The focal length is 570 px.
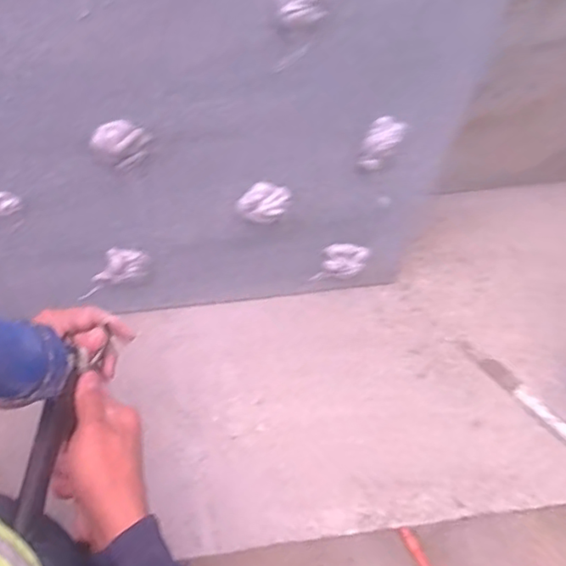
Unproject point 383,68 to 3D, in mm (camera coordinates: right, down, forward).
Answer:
(98, -230, 625)

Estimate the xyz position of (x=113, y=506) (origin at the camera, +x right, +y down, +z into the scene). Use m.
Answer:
(-0.124, 0.158, 0.406)

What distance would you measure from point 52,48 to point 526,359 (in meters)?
0.75

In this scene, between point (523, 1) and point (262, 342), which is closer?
point (523, 1)

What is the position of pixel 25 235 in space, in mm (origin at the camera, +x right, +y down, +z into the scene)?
(-313, -56, 635)

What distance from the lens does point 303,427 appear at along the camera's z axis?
0.78 meters

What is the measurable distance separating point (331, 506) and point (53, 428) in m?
0.43

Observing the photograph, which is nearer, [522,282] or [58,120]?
[58,120]

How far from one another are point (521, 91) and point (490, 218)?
26.4cm

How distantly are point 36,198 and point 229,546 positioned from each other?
18.15 inches

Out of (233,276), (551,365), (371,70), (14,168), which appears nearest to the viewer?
(14,168)

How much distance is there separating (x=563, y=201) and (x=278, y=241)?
0.54 m

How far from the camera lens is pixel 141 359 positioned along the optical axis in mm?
778

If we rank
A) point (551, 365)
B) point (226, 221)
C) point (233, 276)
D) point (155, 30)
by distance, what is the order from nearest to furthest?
point (155, 30)
point (226, 221)
point (233, 276)
point (551, 365)

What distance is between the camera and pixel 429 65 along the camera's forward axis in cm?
64.6

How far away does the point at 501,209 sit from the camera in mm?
1036

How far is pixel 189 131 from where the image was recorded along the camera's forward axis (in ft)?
1.98

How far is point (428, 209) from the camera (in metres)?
0.99

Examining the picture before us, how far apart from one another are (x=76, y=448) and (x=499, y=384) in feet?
2.07

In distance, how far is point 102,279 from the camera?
71.2 cm

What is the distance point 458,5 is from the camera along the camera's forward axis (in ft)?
1.99

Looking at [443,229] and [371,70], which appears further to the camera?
[443,229]

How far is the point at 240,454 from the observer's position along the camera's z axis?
0.75m
